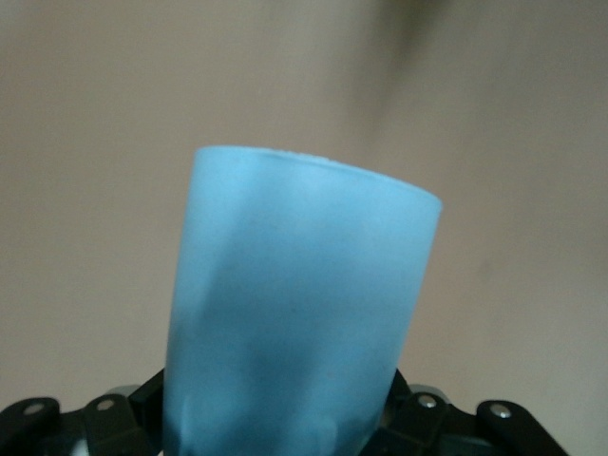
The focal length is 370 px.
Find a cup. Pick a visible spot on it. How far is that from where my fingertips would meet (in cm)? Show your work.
Where the fingertips would meet: at (283, 371), depth ≈ 16.4 cm
Cup: at (305, 251), depth ≈ 9.9 cm
Ahead = object depth - fingertip depth = 9.9 - 16.4 = -6.5 cm
Right of the fingertips ≈ 1.0 cm
Down from the fingertips ≈ -5.7 cm
Distance = sqrt(ahead^2 + right^2 + down^2) = sqrt((-6.5)^2 + 1.0^2 + (-5.7)^2) = 8.7 cm
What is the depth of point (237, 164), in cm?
10.0
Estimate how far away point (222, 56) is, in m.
0.376
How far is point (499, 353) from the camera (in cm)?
47.3
